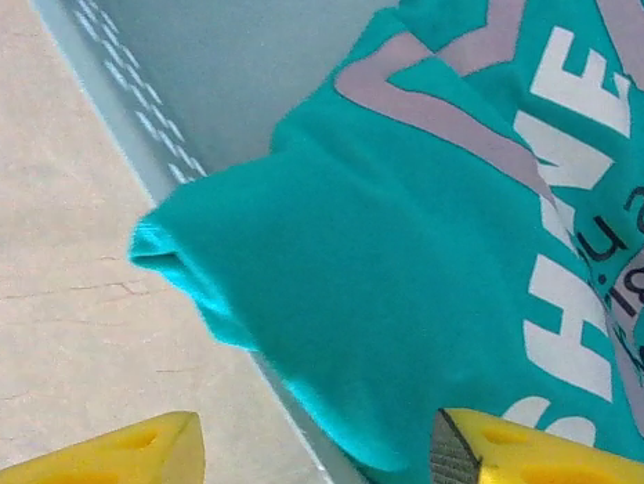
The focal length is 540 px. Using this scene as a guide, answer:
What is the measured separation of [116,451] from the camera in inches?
2.96

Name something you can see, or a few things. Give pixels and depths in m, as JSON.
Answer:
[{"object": "teal printed garment", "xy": [427, 260], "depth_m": 0.109}]

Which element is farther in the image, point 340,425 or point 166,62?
point 166,62

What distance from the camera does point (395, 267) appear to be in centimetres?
10.5

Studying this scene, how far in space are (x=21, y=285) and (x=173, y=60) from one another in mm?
97

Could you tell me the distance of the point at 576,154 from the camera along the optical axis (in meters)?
0.152

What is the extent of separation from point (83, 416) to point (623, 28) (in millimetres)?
212

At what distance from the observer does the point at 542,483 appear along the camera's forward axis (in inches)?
2.85

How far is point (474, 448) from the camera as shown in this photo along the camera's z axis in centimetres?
7.5

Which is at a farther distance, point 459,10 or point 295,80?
point 295,80

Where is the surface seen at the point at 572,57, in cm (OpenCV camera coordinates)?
(7.1, -5.2, 15.4)

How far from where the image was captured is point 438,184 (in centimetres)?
11.6

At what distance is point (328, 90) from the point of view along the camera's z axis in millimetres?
122

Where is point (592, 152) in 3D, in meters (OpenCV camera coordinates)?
(0.075, -0.025, 0.152)

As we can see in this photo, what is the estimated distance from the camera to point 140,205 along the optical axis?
19.2 centimetres

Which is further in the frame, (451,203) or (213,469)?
(213,469)

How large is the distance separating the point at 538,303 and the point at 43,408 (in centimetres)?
16.3

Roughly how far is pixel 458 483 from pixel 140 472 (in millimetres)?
44
